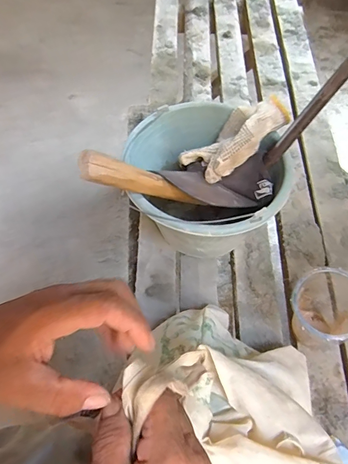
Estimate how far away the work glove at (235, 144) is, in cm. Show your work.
Edges: (188, 165), (273, 95)
Real span ≈ 16.8 cm
Span in pixels = √((273 - 188)² + (165 - 95)²) = 110 px
Focal length ≈ 370 px
Distance from the camera = focal length · real span / span in pixels = 370 · 16.8 / 110 = 56.5 cm
